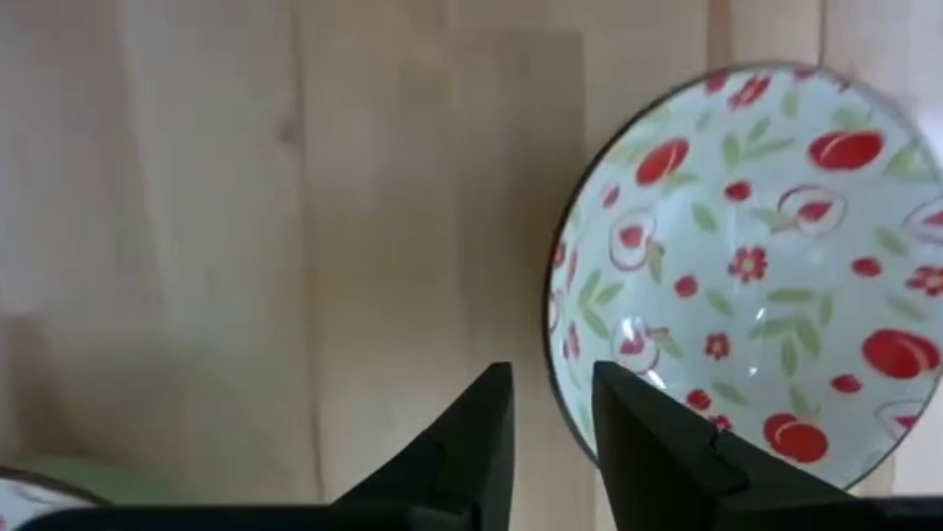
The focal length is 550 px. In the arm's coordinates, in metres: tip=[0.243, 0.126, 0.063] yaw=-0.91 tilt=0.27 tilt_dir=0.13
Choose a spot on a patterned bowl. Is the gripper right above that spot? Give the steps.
Patterned bowl: pixel (756, 262)
Going straight down, the gripper lands at: (514, 330)
Error right in the picture ≈ 0.078 m
Error up in the picture ≈ 0.024 m
Picture right, in the arm's axes = (cos(yaw), sin(yaw)) = (cos(-0.91), sin(-0.91)) = (0.614, -0.790)
Picture up, in the arm's axes = (-sin(yaw), cos(yaw)) = (0.790, 0.614)
Move = error right × picture right + error up × picture up = 0.078 × (0.614, -0.790) + 0.024 × (0.790, 0.614) = (0.067, -0.047) m
Target = tip + move = (0.243, 0.126) + (0.067, -0.047) = (0.310, 0.079) m
Distance to move = √(0.067² + (-0.047)²) = 0.082 m
Lined up (within 0.02 m)? 0.082 ≥ 0.02, so no
